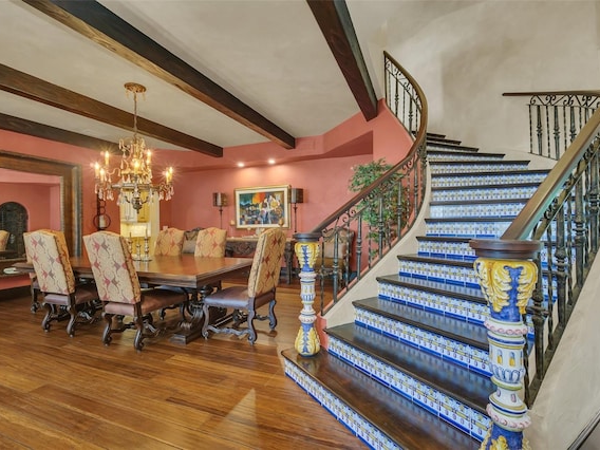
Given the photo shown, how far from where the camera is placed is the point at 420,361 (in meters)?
1.65

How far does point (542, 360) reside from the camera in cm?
120

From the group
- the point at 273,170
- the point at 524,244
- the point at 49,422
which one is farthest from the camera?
the point at 273,170

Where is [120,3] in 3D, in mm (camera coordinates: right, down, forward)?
(-1366, -1690, 2289)

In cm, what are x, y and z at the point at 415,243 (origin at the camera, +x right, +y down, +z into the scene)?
(104, 17, 269)

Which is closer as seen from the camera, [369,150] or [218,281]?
[218,281]

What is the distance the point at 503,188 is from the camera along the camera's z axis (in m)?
2.65

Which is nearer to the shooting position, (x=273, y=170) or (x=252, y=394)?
(x=252, y=394)

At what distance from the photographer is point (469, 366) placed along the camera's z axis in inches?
61.3

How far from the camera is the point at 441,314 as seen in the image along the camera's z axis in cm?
194

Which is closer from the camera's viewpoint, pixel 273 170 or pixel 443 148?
pixel 443 148

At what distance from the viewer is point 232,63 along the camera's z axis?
3173 mm

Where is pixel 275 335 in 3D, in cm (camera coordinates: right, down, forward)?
(-25, 112, 302)

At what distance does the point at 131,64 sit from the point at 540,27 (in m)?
5.33

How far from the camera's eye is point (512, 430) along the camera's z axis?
0.97m

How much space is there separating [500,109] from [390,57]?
1.91 metres

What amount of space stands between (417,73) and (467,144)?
1.60 m

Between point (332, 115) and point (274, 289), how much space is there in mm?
2913

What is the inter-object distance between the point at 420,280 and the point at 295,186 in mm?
4471

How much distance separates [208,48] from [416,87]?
93.3 inches

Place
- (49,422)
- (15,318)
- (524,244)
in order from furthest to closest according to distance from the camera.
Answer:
1. (15,318)
2. (49,422)
3. (524,244)

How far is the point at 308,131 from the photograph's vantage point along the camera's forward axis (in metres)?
5.39

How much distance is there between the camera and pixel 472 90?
465 centimetres
